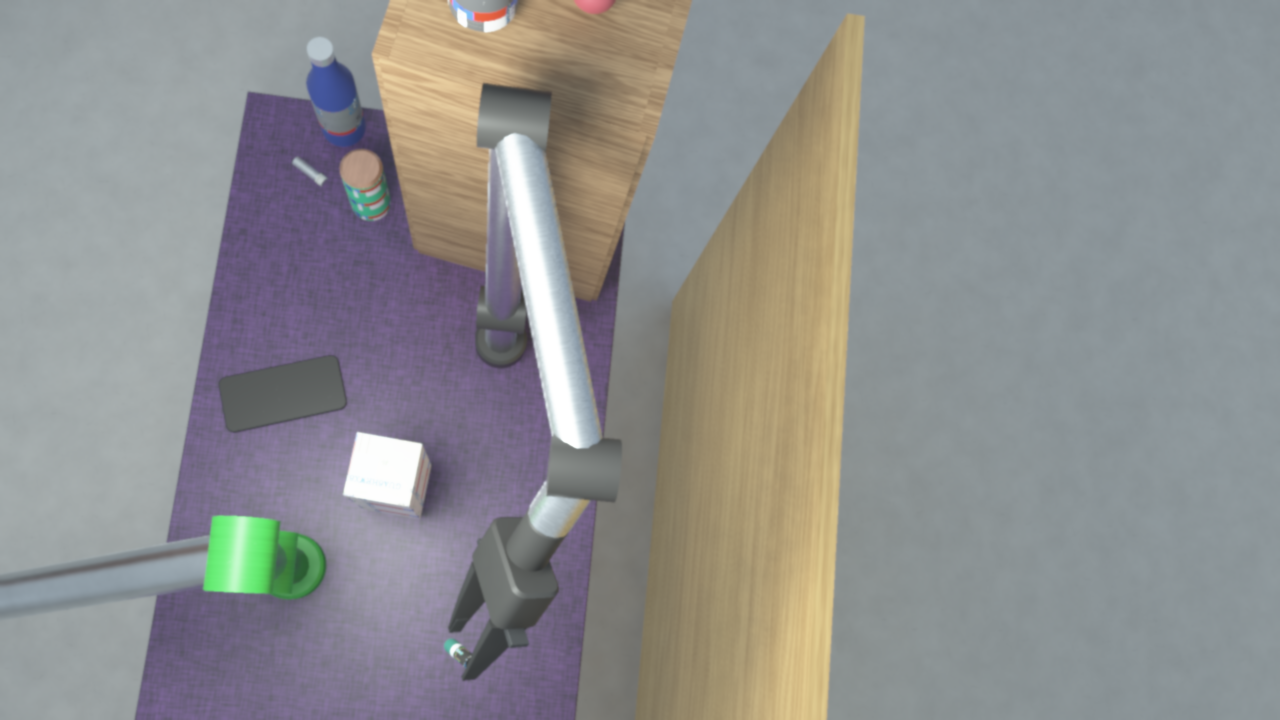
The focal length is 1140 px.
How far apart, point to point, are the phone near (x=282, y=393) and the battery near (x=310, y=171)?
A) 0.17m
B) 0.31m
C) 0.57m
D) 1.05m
B

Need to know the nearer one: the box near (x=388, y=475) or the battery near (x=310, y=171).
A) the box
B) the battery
A

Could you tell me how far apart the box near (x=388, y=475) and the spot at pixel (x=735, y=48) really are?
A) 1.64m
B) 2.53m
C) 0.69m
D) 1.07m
A

